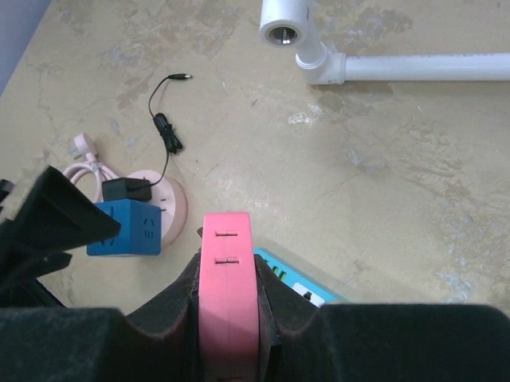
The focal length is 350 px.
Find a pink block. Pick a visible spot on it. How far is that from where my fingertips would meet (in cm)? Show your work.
Where the fingertips would meet: pixel (229, 257), depth ≈ 14.8 cm
Pink block: pixel (228, 286), depth ≈ 10.1 cm
Forward = object depth − fingertip depth = 10.1 − 14.8 = -4.7 cm
Right of the fingertips ≈ 0.0 cm
Down from the fingertips ≈ 0.0 cm
Distance = √(forward² + right² + down²) = √((-4.7)² + 0.0² + 0.0²) = 4.7 cm
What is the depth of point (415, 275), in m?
0.335
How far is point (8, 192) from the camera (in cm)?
25.4
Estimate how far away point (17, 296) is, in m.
0.507
